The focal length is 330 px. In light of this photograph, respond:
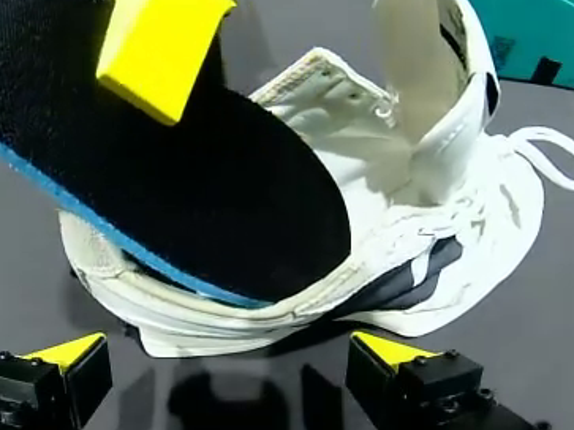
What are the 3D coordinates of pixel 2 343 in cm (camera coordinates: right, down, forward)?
(-19.8, 9.4, 16.2)

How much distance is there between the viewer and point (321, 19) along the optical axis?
1.218ft

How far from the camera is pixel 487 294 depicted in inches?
8.00

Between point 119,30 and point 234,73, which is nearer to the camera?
point 119,30

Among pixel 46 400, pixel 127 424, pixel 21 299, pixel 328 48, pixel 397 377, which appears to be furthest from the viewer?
pixel 328 48

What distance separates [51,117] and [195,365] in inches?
6.43

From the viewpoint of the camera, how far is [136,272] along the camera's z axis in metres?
0.103

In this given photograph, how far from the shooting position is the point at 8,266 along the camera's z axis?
19.3cm

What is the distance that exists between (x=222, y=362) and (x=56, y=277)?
0.436ft

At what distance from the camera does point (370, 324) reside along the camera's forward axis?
187 mm

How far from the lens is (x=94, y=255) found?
0.098 meters

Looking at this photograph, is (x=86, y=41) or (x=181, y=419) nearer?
(x=86, y=41)

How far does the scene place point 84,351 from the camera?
8.3 centimetres

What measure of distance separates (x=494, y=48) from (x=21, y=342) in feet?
1.720

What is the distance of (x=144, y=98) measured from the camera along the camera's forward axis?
0.196 feet

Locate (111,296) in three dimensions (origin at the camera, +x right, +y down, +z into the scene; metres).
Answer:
(-0.062, 0.029, 0.105)

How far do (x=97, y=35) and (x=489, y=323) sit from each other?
25.4 centimetres

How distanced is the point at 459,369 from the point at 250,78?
292mm

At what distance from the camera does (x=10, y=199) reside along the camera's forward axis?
0.733 ft

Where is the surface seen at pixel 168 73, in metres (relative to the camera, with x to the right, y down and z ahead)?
(-0.024, -0.031, 0.064)

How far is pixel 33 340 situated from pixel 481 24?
506 millimetres

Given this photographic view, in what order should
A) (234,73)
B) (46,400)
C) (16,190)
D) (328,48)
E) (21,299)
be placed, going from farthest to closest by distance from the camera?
1. (328,48)
2. (234,73)
3. (16,190)
4. (21,299)
5. (46,400)

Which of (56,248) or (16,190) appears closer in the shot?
(56,248)
